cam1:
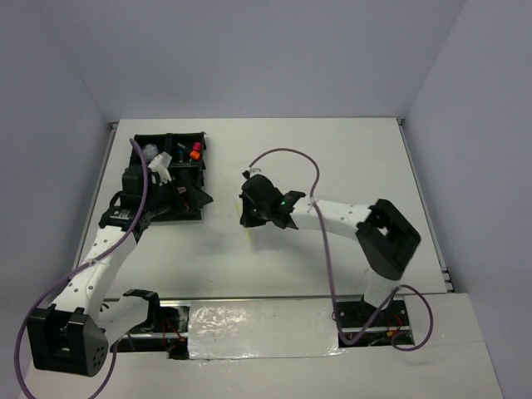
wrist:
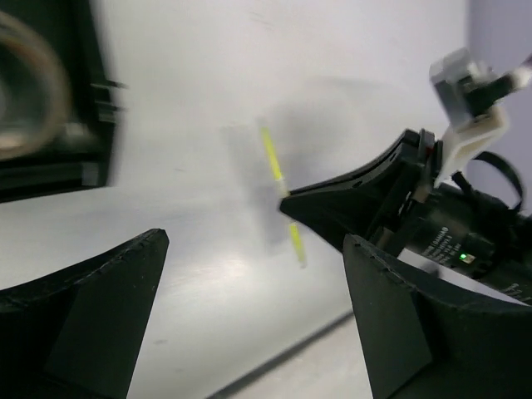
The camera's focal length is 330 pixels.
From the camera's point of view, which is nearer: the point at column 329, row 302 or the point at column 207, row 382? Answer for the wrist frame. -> point at column 207, row 382
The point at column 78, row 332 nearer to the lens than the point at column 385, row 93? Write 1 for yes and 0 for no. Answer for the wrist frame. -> 1
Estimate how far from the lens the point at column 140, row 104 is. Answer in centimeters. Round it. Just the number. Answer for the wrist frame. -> 27
